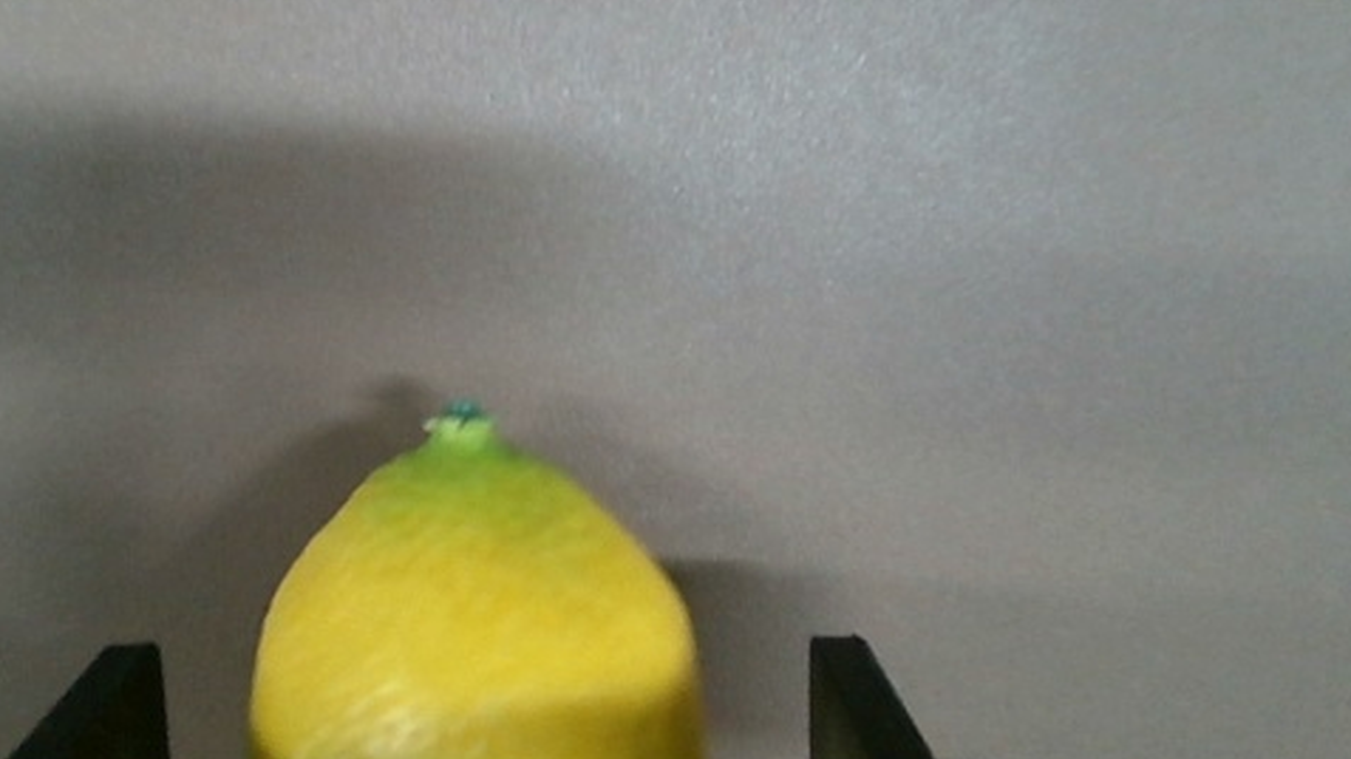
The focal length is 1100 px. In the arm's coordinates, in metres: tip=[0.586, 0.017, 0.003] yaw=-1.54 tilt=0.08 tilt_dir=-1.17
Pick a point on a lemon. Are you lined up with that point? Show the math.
Lemon: at (474, 689)
Going straight down, the gripper lands at: (489, 655)
Error right in the image ≈ -0.002 m
Error up in the image ≈ 0.019 m, after correcting for the viewing angle (in raw pixels, the point is below the landing spot)
Image right, in the arm's axes = (cos(yaw), sin(yaw)) = (cos(-1.54), sin(-1.54)) = (0.031, -1.000)
Image up, in the arm's axes = (-sin(yaw), cos(yaw)) = (1.000, 0.031)
Move = error right * image right + error up * image up = -0.002 * (0.031, -1.000) + 0.019 * (1.000, 0.031) = (0.019, 0.003) m
Target = tip + move = (0.586, 0.017) + (0.019, 0.003) = (0.605, 0.020) m
Distance to move = sqrt(0.019^2 + 0.003^2) = 0.019 m
Lined up (within 0.02 m)? 0.019 < 0.02, so yes
